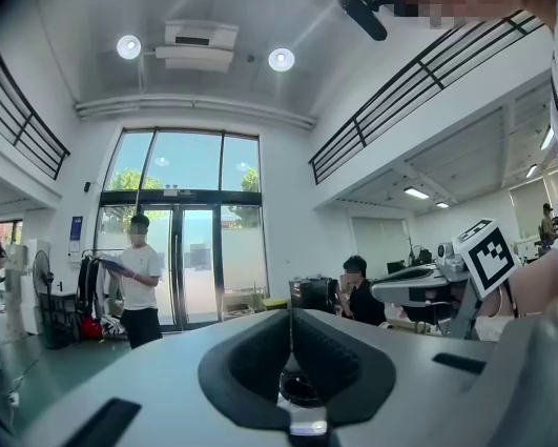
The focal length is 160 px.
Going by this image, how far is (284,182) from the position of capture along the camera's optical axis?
4.401 m

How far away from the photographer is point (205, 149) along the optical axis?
4.118m

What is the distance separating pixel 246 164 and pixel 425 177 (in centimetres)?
469.7

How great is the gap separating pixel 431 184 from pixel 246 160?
5.184 meters

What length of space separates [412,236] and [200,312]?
8485mm

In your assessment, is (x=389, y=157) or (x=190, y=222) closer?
(x=389, y=157)

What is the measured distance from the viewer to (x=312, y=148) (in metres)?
4.908

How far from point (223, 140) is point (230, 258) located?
3.389m

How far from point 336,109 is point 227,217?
416.3cm

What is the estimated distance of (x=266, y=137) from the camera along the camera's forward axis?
460.2 centimetres

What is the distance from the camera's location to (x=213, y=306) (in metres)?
3.183

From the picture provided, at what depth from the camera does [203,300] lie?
10.321 ft

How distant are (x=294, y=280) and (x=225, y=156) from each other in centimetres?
374.8

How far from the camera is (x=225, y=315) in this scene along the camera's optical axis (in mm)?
2443

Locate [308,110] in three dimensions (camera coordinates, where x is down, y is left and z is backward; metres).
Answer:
(-3.758, -0.920, -4.661)

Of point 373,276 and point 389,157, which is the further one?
point 373,276

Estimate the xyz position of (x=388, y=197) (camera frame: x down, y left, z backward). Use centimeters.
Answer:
(-89.6, -351.2, -446.8)

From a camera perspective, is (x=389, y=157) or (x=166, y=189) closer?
(x=389, y=157)

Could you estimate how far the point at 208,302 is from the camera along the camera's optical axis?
10.413 feet

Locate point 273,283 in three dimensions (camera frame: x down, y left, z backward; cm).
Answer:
(141.5, 13.5, -360.2)

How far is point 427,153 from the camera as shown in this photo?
7.866 ft
